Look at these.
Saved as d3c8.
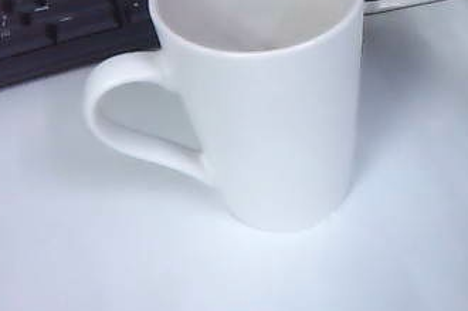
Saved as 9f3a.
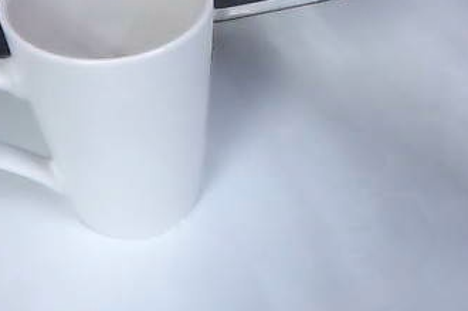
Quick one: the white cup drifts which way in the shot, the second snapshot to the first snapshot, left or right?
right

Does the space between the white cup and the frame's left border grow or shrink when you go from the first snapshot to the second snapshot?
shrink

